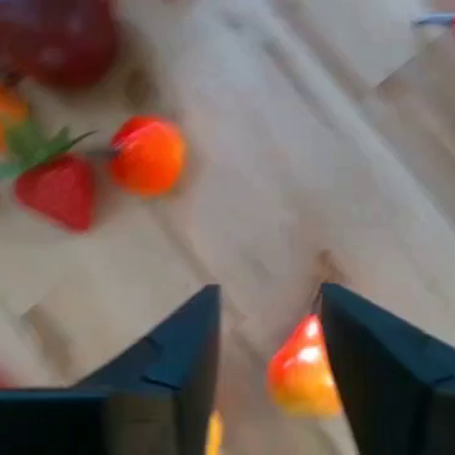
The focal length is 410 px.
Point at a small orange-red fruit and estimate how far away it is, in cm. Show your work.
Position in the image: (303, 367)
Edge pixels: (290, 335), (310, 416)
Size in the image = sqrt((310 - 290)^2 + (416 - 335)^2) = 83 px
True size: about 2.9 cm
Distance from the camera = focal length * true size / size in the image = 410 * 2.9 / 83 = 14.3 cm
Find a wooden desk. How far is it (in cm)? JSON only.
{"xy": [243, 190], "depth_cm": 17.0}
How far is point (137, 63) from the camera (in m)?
0.178
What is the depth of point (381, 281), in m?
0.161
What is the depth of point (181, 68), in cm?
17.5
